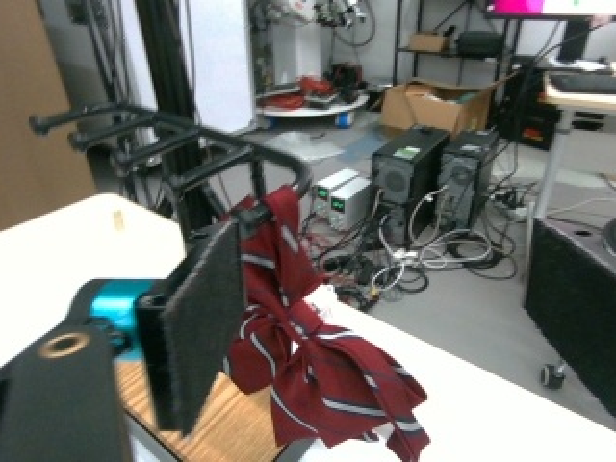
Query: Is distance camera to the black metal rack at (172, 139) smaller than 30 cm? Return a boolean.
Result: True
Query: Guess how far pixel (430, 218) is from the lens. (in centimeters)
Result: About 168.2 cm.
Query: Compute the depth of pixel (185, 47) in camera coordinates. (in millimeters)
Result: About 1180 mm.
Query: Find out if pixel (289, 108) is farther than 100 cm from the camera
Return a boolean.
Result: True
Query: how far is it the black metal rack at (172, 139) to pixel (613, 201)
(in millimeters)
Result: About 2273 mm.
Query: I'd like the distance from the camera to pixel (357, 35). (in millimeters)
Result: About 3246 mm.
